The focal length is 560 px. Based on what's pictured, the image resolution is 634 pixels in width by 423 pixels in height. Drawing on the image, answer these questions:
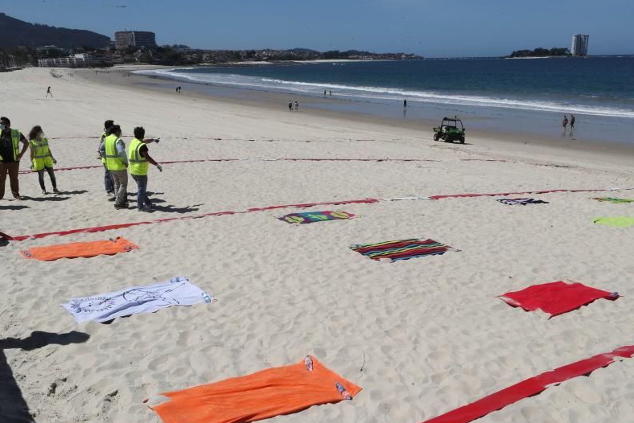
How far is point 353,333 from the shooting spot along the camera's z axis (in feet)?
18.2

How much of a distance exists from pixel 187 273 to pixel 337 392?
313cm

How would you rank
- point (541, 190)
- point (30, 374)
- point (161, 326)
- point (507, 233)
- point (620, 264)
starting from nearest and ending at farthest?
point (30, 374), point (161, 326), point (620, 264), point (507, 233), point (541, 190)

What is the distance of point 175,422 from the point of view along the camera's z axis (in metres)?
4.05

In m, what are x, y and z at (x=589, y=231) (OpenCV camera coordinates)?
(4.65, 0.34, 9.54)

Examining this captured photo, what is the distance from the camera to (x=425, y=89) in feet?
229

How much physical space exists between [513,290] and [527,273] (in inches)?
27.5

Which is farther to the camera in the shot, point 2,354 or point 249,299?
point 249,299

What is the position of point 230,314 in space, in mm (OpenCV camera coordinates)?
(-907, 1076, 5880)

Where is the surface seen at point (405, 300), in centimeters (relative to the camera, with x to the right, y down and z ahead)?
(102, 102, 639)

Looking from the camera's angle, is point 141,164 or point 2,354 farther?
point 141,164

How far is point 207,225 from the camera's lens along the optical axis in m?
9.10

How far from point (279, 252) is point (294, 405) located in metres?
3.72

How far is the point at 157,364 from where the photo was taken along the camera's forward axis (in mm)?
4851

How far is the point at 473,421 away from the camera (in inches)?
165

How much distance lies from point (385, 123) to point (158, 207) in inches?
952

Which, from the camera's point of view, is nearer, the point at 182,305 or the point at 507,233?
the point at 182,305

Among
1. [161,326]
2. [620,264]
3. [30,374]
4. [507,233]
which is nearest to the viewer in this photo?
[30,374]

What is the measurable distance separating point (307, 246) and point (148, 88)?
58.4 m

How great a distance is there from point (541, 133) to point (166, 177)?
71.8 ft

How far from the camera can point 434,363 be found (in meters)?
5.03

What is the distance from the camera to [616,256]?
8216mm

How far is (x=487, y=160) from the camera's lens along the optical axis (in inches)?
722
